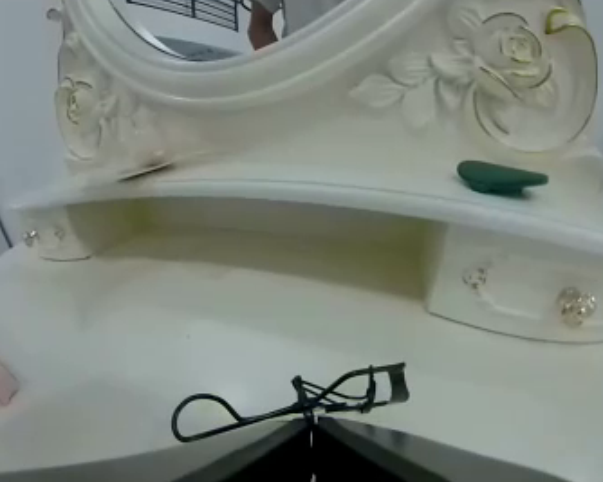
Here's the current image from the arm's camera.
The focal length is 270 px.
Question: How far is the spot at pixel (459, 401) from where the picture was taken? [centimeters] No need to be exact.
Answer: 12 cm

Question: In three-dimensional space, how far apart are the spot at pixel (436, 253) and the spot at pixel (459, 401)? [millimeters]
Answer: 91 mm

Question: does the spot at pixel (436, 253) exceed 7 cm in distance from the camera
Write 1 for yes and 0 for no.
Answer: 1

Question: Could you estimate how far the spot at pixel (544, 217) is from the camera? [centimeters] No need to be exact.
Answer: 11 cm

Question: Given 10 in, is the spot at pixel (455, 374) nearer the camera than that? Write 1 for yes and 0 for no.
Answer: 1

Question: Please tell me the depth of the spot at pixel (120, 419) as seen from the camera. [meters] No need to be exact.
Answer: 0.12 m

